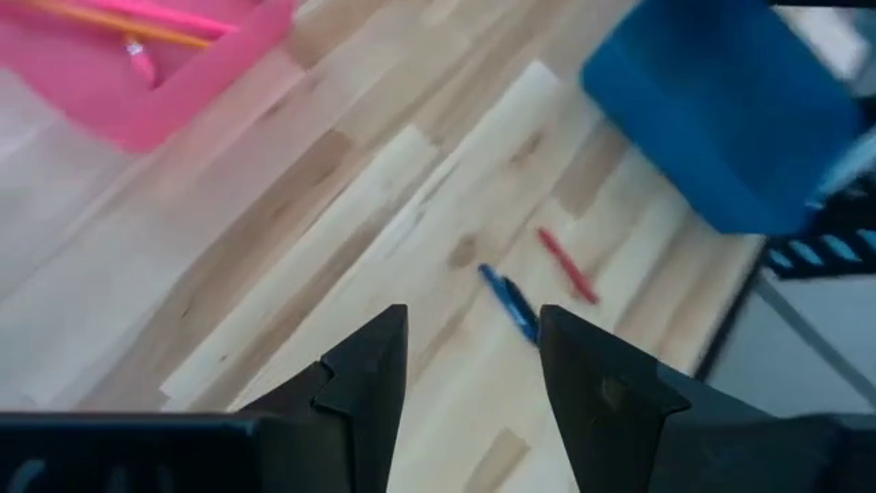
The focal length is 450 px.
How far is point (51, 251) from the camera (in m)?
0.30
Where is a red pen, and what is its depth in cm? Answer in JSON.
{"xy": [552, 244], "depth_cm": 40.8}
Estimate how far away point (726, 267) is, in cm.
46.5
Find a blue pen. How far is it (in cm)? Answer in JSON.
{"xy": [507, 289], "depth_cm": 38.7}
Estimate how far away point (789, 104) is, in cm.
48.7
